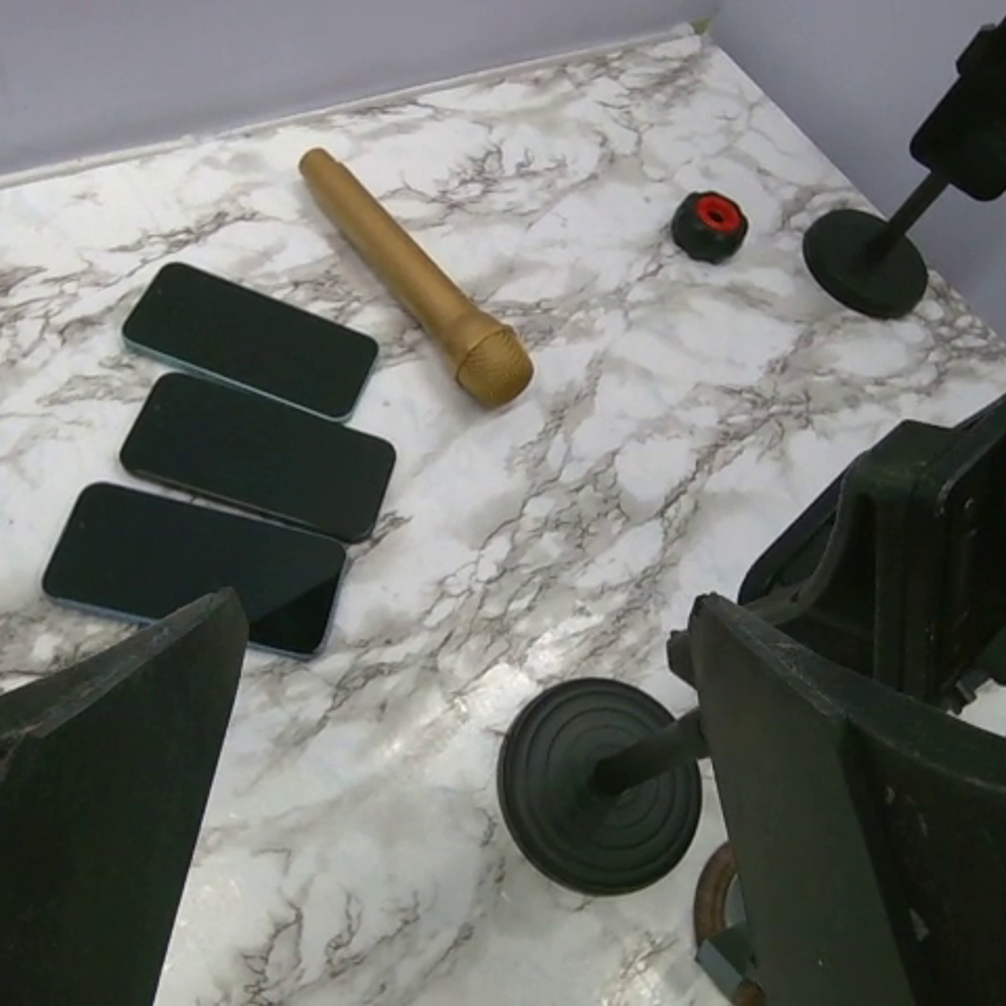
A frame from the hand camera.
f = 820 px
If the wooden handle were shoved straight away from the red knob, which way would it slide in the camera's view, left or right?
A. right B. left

B

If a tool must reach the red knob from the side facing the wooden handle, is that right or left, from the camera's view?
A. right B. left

B

